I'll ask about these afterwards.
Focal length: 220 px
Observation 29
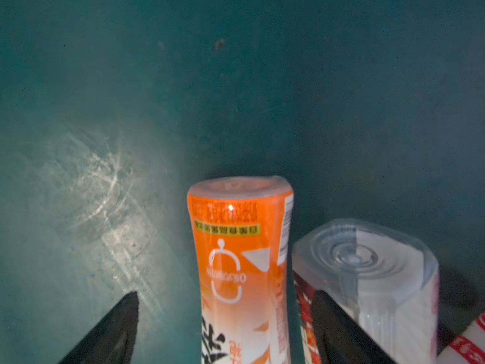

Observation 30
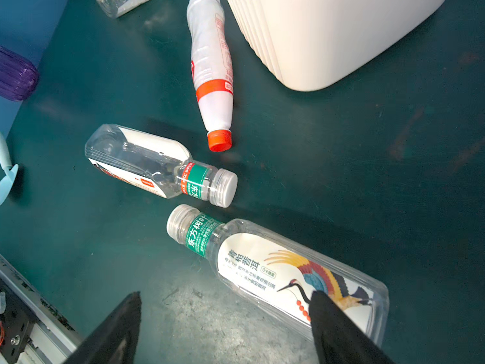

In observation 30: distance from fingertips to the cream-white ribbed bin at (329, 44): 21.4 cm.
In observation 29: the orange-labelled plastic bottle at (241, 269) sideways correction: Right 1.1 cm.
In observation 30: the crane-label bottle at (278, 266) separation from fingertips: 9.8 cm.
